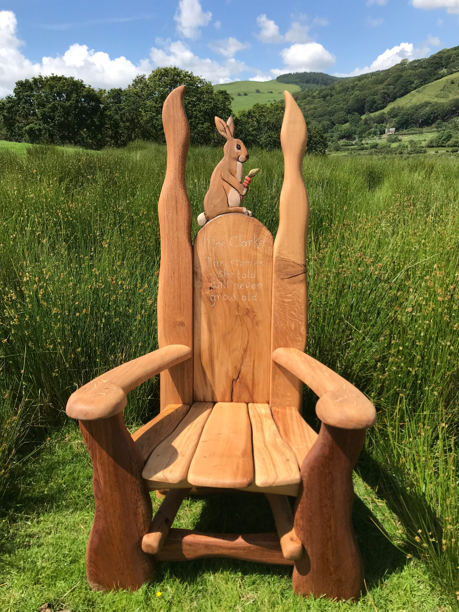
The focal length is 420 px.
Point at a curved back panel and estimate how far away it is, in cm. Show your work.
Location: (232, 310)
Edge pixels: (230, 400), (234, 213)
Span in the image = sqrt((234 - 230)^2 + (400 - 213)^2) = 187 px
Physical span: about 77.4 cm
Depth = focal length * physical span / span in the image = 420 * 77.4 / 187 = 173.8 cm
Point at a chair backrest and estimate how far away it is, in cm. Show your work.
Location: (233, 282)
Edge pixels: (182, 86), (233, 399)
Span in the image = sqrt((233 - 182)^2 + (399 - 86)^2) = 317 px
Physical span: about 129.9 cm
Depth = focal length * physical span / span in the image = 420 * 129.9 / 317 = 172.1 cm
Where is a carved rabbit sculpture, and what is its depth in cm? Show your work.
Location: (226, 177)
Edge pixels: (220, 213), (231, 117)
Span in the image = sqrt((231 - 220)^2 + (213 - 117)^2) = 97 px
Physical span: about 39.9 cm
Depth = focal length * physical span / span in the image = 420 * 39.9 / 97 = 172.8 cm
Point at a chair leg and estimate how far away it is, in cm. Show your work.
Location: (116, 508)
Edge pixels: (111, 417), (122, 588)
Span in the image = sqrt((122 - 111)^2 + (588 - 417)^2) = 171 px
Physical span: about 53.7 cm
Depth = focal length * physical span / span in the image = 420 * 53.7 / 171 = 131.9 cm
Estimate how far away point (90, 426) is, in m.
1.262
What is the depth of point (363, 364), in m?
2.193
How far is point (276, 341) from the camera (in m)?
1.718
